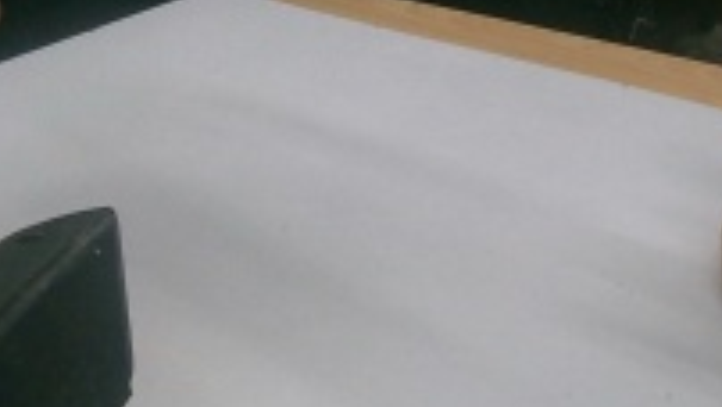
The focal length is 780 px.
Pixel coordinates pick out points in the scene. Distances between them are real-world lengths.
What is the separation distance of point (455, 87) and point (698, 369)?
25.0 cm

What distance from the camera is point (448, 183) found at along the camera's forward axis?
37.0cm

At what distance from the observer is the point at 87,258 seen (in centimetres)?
8.4

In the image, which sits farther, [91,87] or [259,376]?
[91,87]

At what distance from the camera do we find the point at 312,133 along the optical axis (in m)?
0.430

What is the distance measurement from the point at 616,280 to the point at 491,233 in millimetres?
57

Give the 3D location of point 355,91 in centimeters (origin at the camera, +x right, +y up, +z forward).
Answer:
(-0.3, 6.9, 47.4)

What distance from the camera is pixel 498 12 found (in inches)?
62.10

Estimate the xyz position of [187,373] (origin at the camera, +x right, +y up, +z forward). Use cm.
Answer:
(-6.1, -6.0, 27.9)

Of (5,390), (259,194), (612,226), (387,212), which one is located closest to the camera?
(5,390)

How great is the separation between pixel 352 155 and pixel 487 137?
0.235 feet

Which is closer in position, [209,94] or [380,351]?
[380,351]

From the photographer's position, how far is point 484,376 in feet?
0.857

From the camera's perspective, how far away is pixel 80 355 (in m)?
0.082

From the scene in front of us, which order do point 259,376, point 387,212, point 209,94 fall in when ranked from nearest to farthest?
point 259,376 → point 387,212 → point 209,94

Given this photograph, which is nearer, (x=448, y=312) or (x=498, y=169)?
(x=448, y=312)

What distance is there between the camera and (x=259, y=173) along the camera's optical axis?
1.311 ft

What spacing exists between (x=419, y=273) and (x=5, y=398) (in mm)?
251

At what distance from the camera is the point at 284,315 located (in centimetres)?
30.0

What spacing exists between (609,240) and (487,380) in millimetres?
95

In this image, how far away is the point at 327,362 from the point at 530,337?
0.073 metres

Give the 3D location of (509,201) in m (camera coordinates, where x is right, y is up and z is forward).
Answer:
(0.068, 0.001, 0.351)

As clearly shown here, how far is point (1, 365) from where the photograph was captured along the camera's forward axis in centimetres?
6.8
